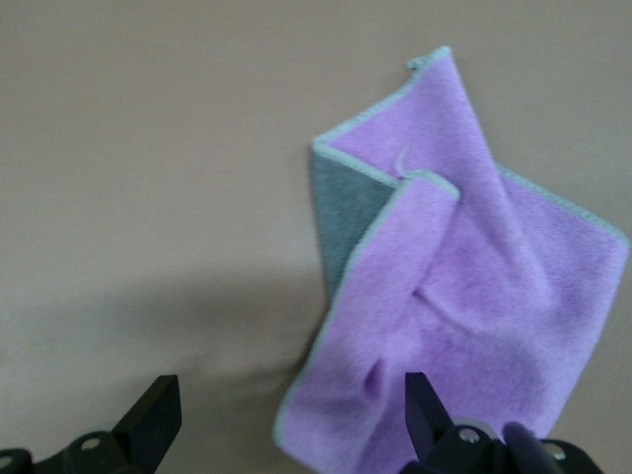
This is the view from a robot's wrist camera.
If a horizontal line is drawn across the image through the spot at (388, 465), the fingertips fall above it.
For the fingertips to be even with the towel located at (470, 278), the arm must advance 34 millimetres.
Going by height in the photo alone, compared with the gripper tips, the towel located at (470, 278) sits higher.
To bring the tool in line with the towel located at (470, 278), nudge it right.
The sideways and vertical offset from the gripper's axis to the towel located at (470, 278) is 89 millimetres right and 35 millimetres up.
